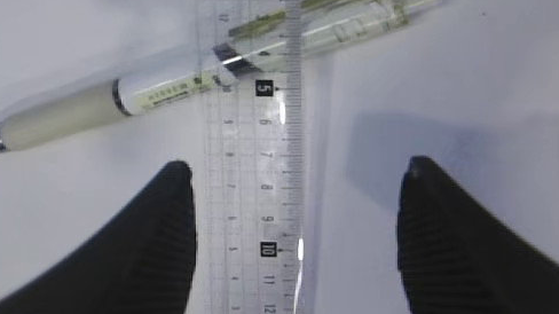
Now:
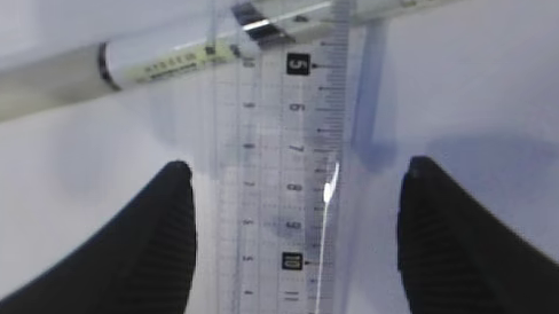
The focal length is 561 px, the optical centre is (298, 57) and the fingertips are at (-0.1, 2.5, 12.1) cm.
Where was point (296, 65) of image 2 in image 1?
[263, 89]
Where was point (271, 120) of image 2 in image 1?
[246, 133]
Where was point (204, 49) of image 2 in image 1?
[193, 80]
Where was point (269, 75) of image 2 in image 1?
[243, 97]
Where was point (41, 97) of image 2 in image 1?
[70, 124]
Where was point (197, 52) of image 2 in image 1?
[188, 82]
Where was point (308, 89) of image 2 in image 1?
[273, 107]
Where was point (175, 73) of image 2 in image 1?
[172, 100]
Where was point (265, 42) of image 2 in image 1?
[238, 73]
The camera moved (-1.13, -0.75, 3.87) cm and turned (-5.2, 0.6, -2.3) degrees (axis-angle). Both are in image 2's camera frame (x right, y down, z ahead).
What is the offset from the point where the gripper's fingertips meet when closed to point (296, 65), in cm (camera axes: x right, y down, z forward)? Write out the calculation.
Same point in image 1: (263, 89)
Lens distortion: small
Without the rotation = (263, 89) rotated by (5.2, -0.6, 2.3) degrees = (257, 37)
Shift in x = 257 − 296 = -39 px
Pixels from centre = 257 − 298 = -41 px
Depth = (focal length × move right − pixels from centre × move ahead) / shift = (561 × (-1.13) − (-41) × 3.87) / (-39) = (-633.93 − (-158.67)) / (-39) = -475.26 / (-39) = 12.2 cm
Right of the camera = (x − centre x) × depth / focal length = (296 − 298) × 12.2 / 561 = 0.0 cm
Down from the camera = (y − centre y) × depth / focal length = (65 − 57) × 12.2 / 561 = 0.2 cm
Offset = (right, down, depth) − fingertips = (0.0, 0.2, 12.2) − (-0.1, 2.5, 12.1) = (0.1, -2.3, 0.1) cm
If I closed now, would that point be between the fingertips? no
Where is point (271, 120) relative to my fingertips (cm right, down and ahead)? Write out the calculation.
Same point in image 1: (246, 133)
Lens distortion: small
Without the rotation = (246, 133) rotated by (5.2, -0.6, 2.3) degrees = (239, 79)
Shift in y = 79 − 120 = -41 px
Pixels from centre = 79 − 57 = 22 px
Depth = (focal length × move down − pixels from centre × move ahead) / shift = (561 × (-0.75) − 22 × 3.87) / (-41) = (-420.75 − 85.14) / (-41) = -505.89 / (-41) = 12.3 cm
Right of the camera = (x − centre x) × depth / focal length = (271 − 298) × 12.3 / 561 = -0.6 cm
Down from the camera = (y − centre y) × depth / focal length = (120 − 57) × 12.3 / 561 = 1.4 cm
Offset = (right, down, depth) − fingertips = (-0.6, 1.4, 12.3) − (-0.1, 2.5, 12.1) = (-0.5, -1.1, 0.2) cm
If I closed now, would that point be between the fingertips? maybe
